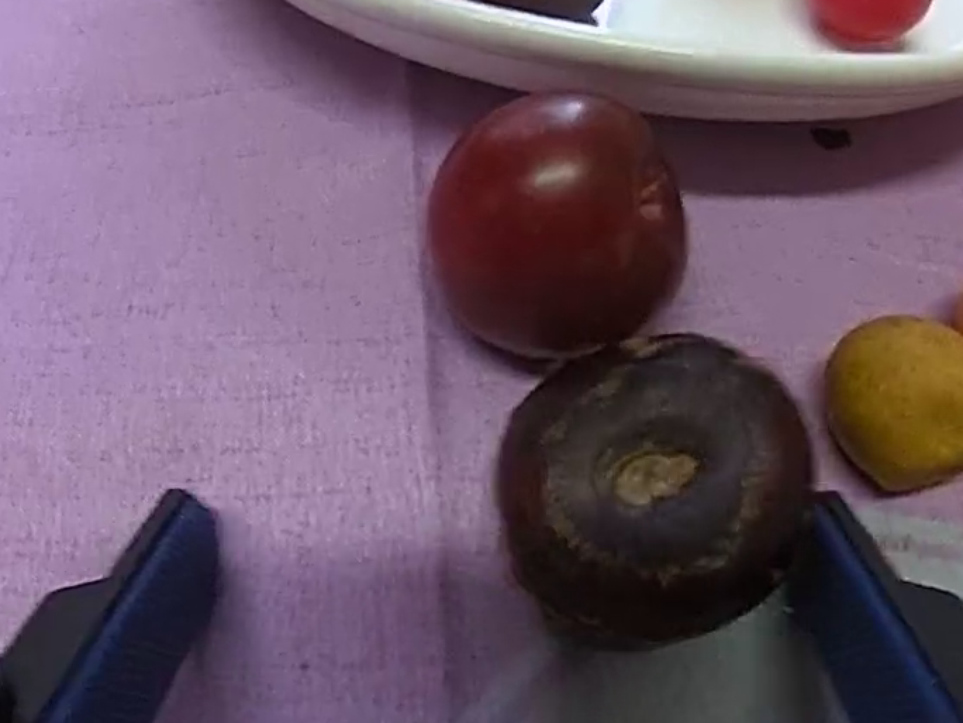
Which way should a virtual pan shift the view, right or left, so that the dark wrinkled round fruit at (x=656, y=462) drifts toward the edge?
left
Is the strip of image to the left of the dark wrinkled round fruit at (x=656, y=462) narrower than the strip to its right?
no
